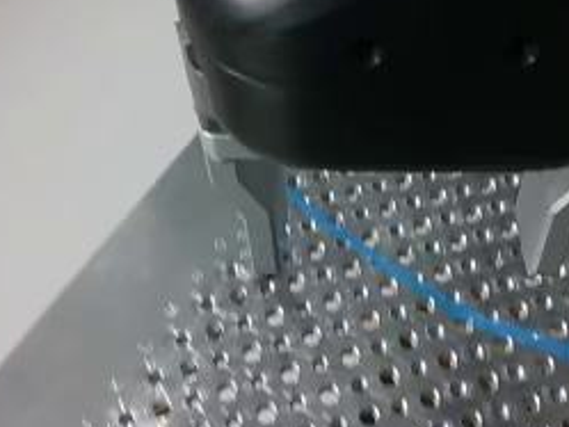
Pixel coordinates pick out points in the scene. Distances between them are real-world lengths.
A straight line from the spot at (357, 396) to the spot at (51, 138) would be 21.4 centimeters long.
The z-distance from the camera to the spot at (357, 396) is 30.5 centimeters.
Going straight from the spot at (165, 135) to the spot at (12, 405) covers 15.5 centimeters.
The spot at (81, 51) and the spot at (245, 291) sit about 18.7 centimeters from each other.
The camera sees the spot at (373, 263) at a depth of 33.9 centimeters.
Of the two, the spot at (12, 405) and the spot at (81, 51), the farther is the spot at (81, 51).
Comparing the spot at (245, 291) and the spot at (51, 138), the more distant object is the spot at (51, 138).
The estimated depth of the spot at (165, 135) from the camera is 38.7 centimeters.
